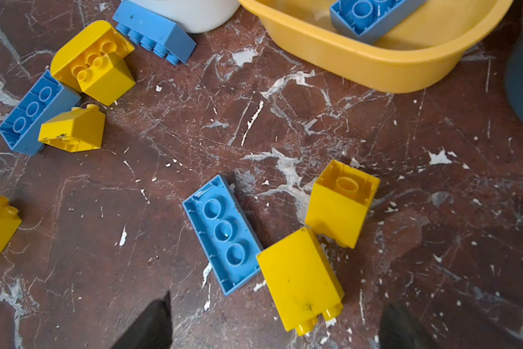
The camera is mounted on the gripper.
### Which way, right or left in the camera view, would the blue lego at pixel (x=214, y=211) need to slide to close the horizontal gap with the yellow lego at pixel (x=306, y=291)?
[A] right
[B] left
[A] right

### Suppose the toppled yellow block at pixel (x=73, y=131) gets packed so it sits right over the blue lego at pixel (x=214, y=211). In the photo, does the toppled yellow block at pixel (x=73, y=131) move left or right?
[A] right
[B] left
[A] right

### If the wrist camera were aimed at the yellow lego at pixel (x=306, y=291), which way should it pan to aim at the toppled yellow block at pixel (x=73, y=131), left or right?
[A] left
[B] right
[A] left

